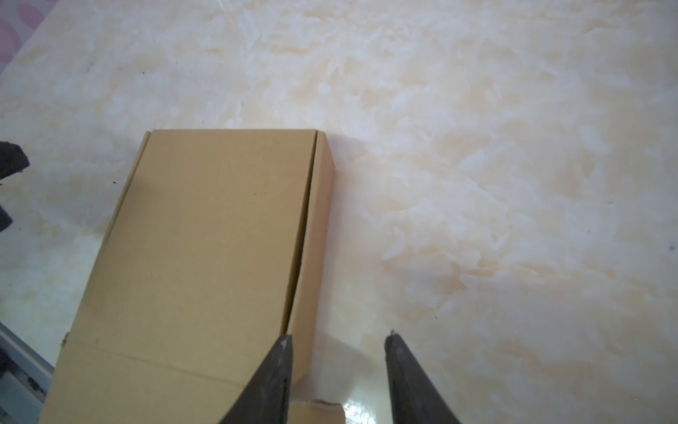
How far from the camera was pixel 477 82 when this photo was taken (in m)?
0.214

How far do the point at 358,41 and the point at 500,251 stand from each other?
23.2cm

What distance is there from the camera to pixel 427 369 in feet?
0.530

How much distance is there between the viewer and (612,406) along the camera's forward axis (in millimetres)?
140

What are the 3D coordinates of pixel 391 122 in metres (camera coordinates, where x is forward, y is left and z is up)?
(0.218, -0.051, 0.077)

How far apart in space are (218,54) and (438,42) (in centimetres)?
24.9

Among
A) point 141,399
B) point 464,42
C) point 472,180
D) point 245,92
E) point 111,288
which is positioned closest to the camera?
point 141,399

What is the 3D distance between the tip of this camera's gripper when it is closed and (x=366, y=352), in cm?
8.9

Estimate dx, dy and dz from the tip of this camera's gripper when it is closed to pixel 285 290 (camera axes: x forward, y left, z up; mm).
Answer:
(43, 30, 8)

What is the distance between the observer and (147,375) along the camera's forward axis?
0.447ft

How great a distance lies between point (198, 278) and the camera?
14.9cm

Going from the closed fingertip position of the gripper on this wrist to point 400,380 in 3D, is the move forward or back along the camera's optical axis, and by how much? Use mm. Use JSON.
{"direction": "back", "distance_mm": 21}

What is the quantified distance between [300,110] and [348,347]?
205 millimetres

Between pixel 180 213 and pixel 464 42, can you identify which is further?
pixel 464 42

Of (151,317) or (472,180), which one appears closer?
(151,317)

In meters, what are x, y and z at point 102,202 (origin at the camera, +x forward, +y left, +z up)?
(0.253, 0.250, 0.010)

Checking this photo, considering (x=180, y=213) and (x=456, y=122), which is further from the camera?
(x=456, y=122)

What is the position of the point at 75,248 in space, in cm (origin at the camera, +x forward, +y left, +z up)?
(24.2, 26.7, -3.4)

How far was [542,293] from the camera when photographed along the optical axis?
0.530 ft

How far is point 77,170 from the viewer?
272 millimetres

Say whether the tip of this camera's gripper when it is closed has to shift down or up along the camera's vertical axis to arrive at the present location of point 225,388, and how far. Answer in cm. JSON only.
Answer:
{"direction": "down", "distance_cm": 3.9}

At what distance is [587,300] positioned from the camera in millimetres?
156

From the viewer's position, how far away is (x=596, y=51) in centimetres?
20.2

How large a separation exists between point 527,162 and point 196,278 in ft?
0.833

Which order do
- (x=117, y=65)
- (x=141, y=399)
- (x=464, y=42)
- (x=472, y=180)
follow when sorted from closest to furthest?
(x=141, y=399) → (x=472, y=180) → (x=464, y=42) → (x=117, y=65)

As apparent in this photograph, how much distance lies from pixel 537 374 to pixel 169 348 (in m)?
0.227

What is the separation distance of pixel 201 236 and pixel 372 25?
25.8cm
